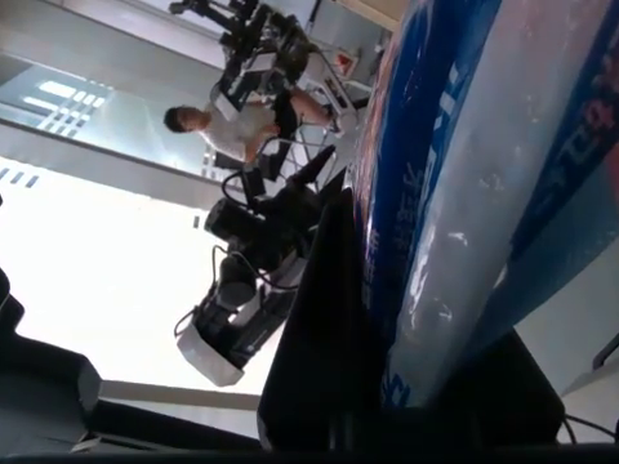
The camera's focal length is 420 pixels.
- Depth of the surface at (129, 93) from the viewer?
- 338.3cm
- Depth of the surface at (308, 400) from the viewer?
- 7.0cm
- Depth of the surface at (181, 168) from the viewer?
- 291.3cm
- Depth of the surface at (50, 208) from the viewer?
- 231.9cm
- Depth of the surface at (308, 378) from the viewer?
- 7.3cm
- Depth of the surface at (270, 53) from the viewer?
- 159.2cm
